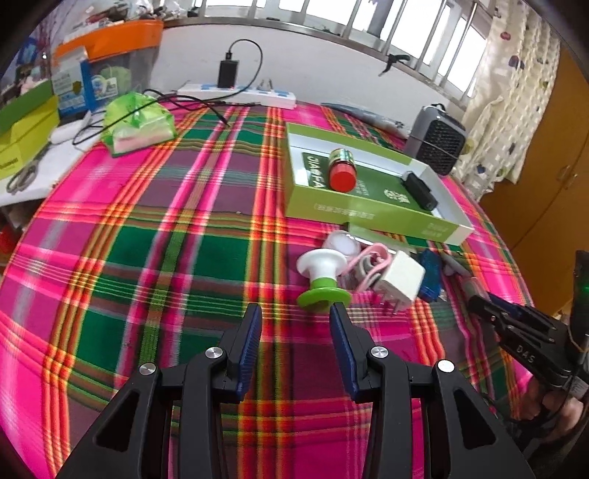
### The green pouch at pixel (x=138, y=123) and the white charger at pixel (x=401, y=282): distance in cm? Number only.
31.6

### What is the depth value of the white-and-green spool at pixel (x=324, y=275) in cm? Number only.
13.5

### Camera-to-green pouch at pixel (x=138, y=123) range in cm? Number only.
18.8

### What's the 3D distance the power strip at pixel (x=241, y=97) to the white-and-green spool at pixel (x=324, y=275) in cm? Number only.
42.2

### Next, the distance between the spot at (x=193, y=320) and the spot at (x=290, y=205). (in cm) Number only.
11.5

### How far back from the lens is the power strip at pixel (x=241, y=97) in cm? Number only.
37.6

### Let me know the depth of the white charger at pixel (x=401, y=282). (in cm) Number only.
15.7

